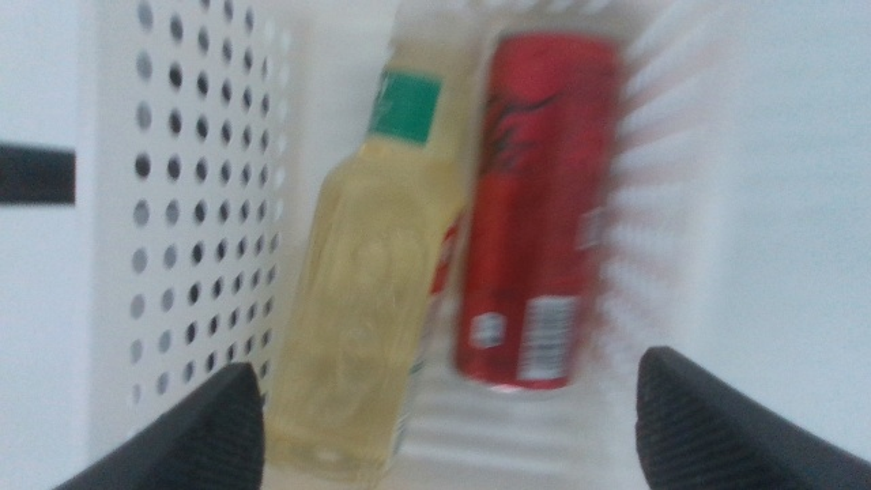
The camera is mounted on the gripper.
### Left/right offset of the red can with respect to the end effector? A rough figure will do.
Right 4 centimetres.

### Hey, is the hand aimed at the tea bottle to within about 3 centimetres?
Nope.

